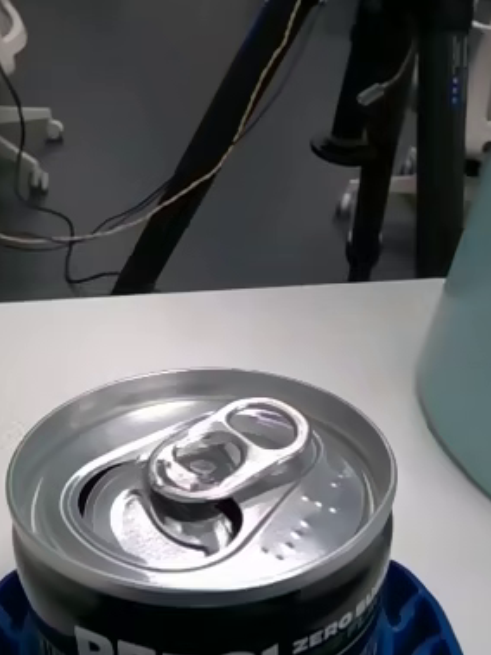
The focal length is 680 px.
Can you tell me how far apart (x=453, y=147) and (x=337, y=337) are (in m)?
0.340

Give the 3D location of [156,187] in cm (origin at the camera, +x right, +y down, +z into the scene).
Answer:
(-28.5, -44.5, 215.8)

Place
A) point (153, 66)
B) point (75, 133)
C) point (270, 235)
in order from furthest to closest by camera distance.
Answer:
point (153, 66) > point (75, 133) > point (270, 235)

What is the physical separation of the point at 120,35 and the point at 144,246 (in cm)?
300.4

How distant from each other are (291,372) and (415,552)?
0.289 feet

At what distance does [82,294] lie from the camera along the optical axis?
1.667 meters

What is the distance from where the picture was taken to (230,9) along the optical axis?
3963mm

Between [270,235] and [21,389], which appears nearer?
[21,389]

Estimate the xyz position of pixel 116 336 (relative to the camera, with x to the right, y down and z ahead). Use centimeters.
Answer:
(-5.4, 0.4, 28.0)

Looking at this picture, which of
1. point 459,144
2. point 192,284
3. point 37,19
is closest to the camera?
point 459,144

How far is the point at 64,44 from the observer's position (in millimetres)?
3158

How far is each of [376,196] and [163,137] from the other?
5.715 feet

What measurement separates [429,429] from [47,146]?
2.256 meters

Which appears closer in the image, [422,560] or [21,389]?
[422,560]

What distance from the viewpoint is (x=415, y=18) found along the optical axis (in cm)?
56.3

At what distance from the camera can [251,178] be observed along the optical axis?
7.625 feet

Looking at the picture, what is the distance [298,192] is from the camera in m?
2.272

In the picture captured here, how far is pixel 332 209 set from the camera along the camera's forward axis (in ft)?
7.233

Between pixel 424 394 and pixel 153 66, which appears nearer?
pixel 424 394

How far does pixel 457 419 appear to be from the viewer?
242 millimetres

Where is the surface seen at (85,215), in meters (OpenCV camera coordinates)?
(-0.464, -0.325, 1.953)

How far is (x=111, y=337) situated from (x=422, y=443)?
0.130m

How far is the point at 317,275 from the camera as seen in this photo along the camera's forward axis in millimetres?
1877
